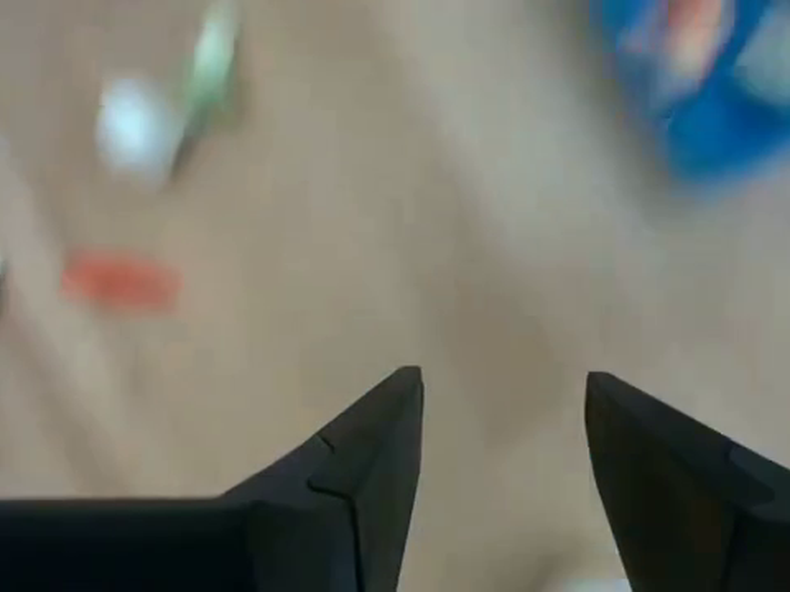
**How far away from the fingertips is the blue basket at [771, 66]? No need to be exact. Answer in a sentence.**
The gap between the jaw tips and the blue basket at [771, 66] is about 14 centimeters.

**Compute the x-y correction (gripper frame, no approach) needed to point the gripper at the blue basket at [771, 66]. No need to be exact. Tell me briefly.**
Go 9 centimeters right and 7 centimeters up.

